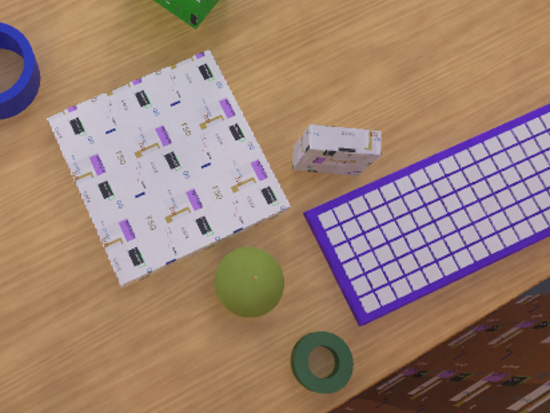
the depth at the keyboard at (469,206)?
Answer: 79.4 cm
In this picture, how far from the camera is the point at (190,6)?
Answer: 75.2 cm
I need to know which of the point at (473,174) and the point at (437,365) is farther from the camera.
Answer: the point at (437,365)
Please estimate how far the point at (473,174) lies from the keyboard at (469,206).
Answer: 3.6 cm
